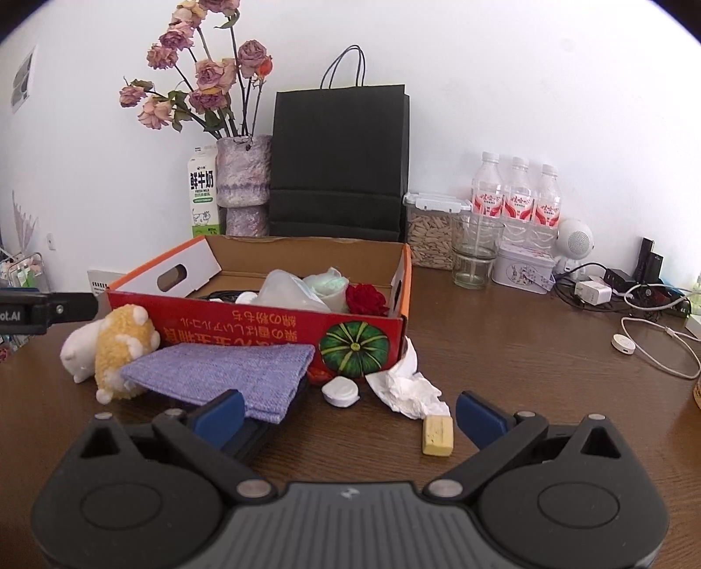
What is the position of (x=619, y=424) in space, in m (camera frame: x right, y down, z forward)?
(0.258, 0.104, 0.221)

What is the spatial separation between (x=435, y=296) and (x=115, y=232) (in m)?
1.05

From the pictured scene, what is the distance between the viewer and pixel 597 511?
0.128 feet

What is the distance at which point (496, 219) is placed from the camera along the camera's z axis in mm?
541

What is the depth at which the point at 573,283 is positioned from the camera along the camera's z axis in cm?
52.8

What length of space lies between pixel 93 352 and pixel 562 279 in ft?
2.40

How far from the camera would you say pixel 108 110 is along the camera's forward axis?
2.220ft

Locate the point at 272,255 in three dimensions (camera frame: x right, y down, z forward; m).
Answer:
(-0.121, -0.092, 0.481)

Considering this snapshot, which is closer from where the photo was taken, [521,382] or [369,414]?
[369,414]

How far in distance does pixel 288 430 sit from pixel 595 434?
0.686 feet

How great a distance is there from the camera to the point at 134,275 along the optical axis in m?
0.33

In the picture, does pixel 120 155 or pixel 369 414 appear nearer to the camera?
pixel 369 414

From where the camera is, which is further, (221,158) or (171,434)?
(221,158)

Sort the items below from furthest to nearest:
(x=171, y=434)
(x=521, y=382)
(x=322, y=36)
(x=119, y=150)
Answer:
1. (x=119, y=150)
2. (x=322, y=36)
3. (x=521, y=382)
4. (x=171, y=434)

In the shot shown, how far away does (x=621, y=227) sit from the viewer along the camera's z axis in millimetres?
505

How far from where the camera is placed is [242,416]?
12.2cm

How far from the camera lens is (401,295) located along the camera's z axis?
297mm

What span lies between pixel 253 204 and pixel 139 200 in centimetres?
51.2

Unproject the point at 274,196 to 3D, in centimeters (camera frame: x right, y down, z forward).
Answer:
(-14.8, -22.7, 57.9)

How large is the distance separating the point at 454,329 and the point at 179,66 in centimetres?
90.4

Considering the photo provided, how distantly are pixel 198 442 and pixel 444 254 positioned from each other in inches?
21.16

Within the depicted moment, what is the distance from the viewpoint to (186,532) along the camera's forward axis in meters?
0.04

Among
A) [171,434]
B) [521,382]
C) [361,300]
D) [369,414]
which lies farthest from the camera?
[361,300]
